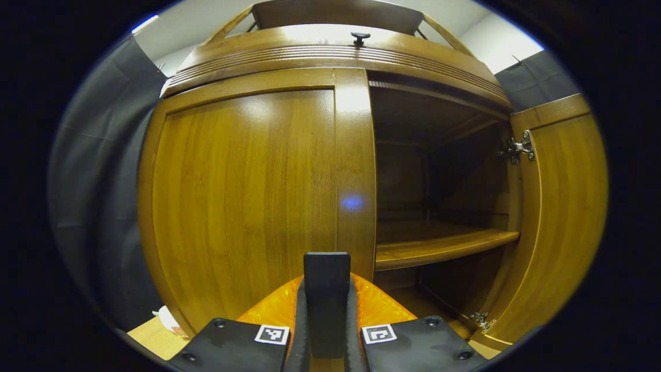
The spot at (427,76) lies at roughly 17.8cm from the camera.
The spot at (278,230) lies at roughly 15.2cm from the camera.
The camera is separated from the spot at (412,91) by 18.5cm.
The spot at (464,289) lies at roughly 27.3cm from the camera.
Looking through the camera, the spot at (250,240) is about 15.0cm away.
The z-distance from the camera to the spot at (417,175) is 51.7cm.
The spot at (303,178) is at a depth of 15.7cm.
